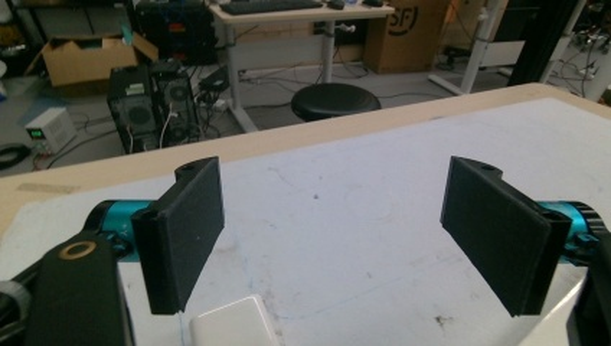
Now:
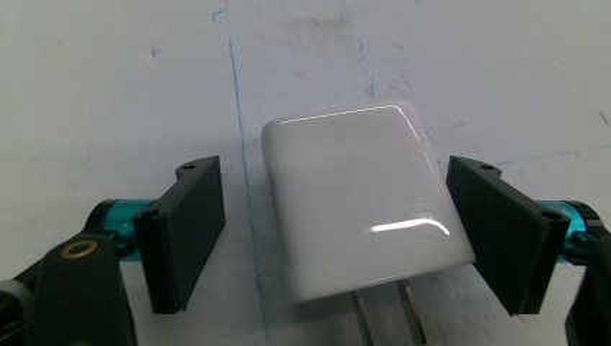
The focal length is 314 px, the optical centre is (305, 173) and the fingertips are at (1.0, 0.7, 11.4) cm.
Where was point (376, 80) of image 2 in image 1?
[254, 278]
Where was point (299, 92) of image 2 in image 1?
[211, 295]
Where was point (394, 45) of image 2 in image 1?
[263, 256]
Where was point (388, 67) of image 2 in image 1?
[260, 269]
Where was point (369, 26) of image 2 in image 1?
[250, 247]
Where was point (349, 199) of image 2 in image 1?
out of view
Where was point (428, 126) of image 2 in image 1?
[281, 299]
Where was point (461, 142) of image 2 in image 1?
[298, 304]
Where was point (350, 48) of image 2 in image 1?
[239, 262]
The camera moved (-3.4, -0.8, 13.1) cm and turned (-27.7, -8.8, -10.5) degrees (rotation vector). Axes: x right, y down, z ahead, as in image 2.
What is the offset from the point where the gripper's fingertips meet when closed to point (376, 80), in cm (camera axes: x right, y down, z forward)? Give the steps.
Match in image 1: (254, 278)
Lens distortion: small
Corrected for the turn = (254, 278) rotated by (27.7, 8.8, 10.5) degrees = (301, 116)
Shift in x = 301 − 376 = -75 px
Pixels from centre = 301 − 305 = -4 px
Depth = (focal length × move right − pixels from centre × move ahead) ÷ shift = (314 × (-3.4) − (-4) × 13.1) ÷ (-75) = (-1067.6 − (-52.4)) ÷ (-75) = -1015.2 ÷ (-75) = 13.5 cm
Right of the camera = (x − centre x) × depth ÷ focal length = (376 − 305) × 13.5 ÷ 314 = 3.1 cm
Down from the camera = (y − centre y) × depth ÷ focal length = (80 − 173) × 13.5 ÷ 314 = -4.0 cm
From the fingertips = (right, down, depth) − fingertips = (3.1, -4.0, 13.5) − (1.0, 0.7, 11.4) = (2.1, -4.7, 2.1) cm
Would the fingertips close on that exact spot? no
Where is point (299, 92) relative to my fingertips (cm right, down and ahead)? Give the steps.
Match in image 1: (211, 295)
Lens distortion: small
Corrected for the turn = (211, 295) rotated by (27.7, 8.8, 10.5) degrees = (260, 123)
Shift in x = 260 − 299 = -39 px
Pixels from centre = 260 − 305 = -45 px
Depth = (focal length × move right − pixels from centre × move ahead) ÷ shift = (314 × (-3.4) − (-45) × 13.1) ÷ (-39) = (-1067.6 − (-589.5)) ÷ (-39) = -478.1 ÷ (-39) = 12.3 cm
Right of the camera = (x − centre x) × depth ÷ focal length = (299 − 305) × 12.3 ÷ 314 = -0.2 cm
Down from the camera = (y − centre y) × depth ÷ focal length = (92 − 173) × 12.3 ÷ 314 = -3.2 cm
From the fingertips = (right, down, depth) − fingertips = (-0.2, -3.2, 12.3) − (1.0, 0.7, 11.4) = (-1.2, -3.9, 0.9) cm
Would the fingertips close on that exact spot? no
